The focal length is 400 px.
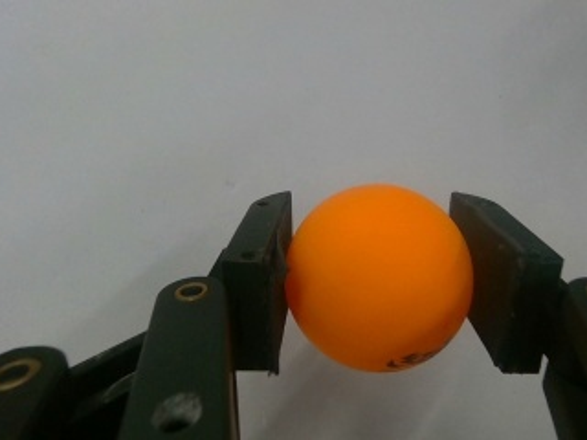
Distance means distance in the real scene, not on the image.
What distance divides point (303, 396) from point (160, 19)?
197 mm

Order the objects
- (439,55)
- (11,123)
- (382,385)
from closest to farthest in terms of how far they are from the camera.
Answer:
1. (382,385)
2. (11,123)
3. (439,55)

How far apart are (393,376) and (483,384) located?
0.029 meters

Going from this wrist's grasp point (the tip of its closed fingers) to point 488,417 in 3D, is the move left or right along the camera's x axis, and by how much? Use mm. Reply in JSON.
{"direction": "right", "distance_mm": 40}

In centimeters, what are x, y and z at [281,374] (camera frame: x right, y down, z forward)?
(-0.3, 4.8, 12.4)

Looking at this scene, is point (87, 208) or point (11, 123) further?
point (11, 123)

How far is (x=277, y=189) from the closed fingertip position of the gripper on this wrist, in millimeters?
58

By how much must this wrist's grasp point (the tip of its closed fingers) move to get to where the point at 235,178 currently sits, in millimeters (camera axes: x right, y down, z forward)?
(-43, -19, 52)

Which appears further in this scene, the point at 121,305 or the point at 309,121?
the point at 309,121

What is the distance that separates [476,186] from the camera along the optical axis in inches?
6.38

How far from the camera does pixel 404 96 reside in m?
0.188

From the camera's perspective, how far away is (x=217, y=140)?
172 millimetres

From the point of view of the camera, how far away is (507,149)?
0.173 meters

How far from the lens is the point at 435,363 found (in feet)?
0.411

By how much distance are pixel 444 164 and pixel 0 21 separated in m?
0.225

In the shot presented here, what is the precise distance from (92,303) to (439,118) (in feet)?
0.525

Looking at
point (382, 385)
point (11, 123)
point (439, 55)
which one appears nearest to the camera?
point (382, 385)

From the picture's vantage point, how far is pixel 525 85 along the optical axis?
0.640 ft

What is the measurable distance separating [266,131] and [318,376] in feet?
0.340

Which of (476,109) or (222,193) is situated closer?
(222,193)

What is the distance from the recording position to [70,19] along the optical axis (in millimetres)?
212

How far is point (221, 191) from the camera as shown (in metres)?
0.159

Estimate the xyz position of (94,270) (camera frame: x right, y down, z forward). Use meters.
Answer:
(-0.067, 0.017, 0.142)

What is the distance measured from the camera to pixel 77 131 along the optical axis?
6.84 inches

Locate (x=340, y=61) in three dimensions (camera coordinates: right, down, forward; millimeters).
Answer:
(24, -80, 200)

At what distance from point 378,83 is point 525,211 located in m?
0.091

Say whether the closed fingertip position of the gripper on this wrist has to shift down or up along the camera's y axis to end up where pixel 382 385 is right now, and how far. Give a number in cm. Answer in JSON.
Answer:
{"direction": "down", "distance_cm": 5.0}
